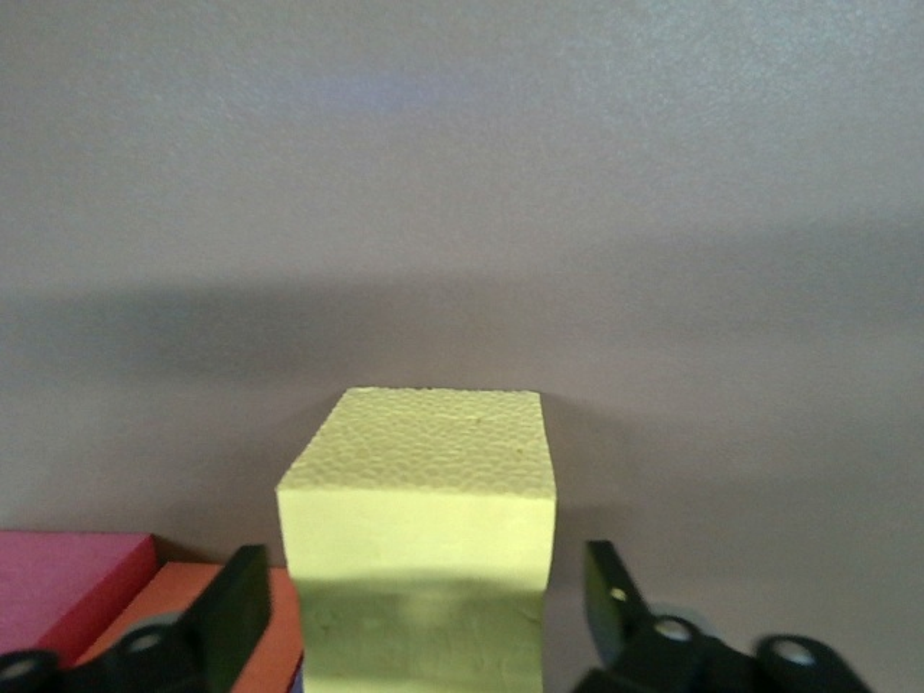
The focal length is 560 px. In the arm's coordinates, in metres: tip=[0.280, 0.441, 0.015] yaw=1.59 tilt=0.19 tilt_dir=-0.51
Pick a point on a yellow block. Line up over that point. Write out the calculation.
Yellow block: pixel (420, 498)
Going straight down, the gripper lands at: (428, 552)
Error right in the image ≈ 0.005 m
Error up in the image ≈ 0.040 m
Image right, in the arm's axes = (cos(yaw), sin(yaw)) = (cos(1.59), sin(1.59)) = (-0.019, 1.000)
Image up, in the arm's axes = (-sin(yaw), cos(yaw)) = (-1.000, -0.019)
Move = error right × image right + error up × image up = 0.005 × (-0.019, 1.000) + 0.040 × (-1.000, -0.019) = (-0.040, 0.004) m
Target = tip + move = (0.280, 0.441) + (-0.040, 0.004) = (0.240, 0.445) m
Length of the move = √((-0.040)² + 0.004²) = 0.040 m
Lined up before the move (within 0.02 m)? 0.040 ≥ 0.02, so no
